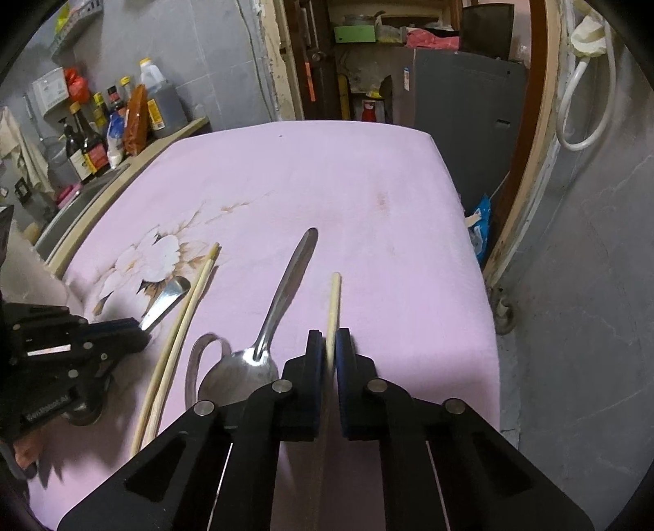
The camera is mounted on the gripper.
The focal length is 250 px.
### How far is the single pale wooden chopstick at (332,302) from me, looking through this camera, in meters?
About 0.139 m.

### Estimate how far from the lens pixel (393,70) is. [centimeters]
About 89.9 cm.

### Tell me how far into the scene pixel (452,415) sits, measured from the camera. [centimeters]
Maybe 6.0 cm.

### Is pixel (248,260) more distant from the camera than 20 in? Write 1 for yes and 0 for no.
0

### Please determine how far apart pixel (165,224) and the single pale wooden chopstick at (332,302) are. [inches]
Looks like 7.8 in.

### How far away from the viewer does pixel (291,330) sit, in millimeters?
135 mm.

